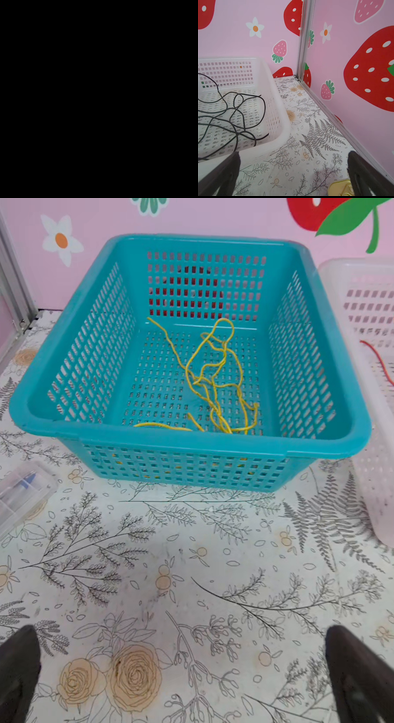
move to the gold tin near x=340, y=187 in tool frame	Right 7.5 cm, down 11.0 cm, forward 3.0 cm.
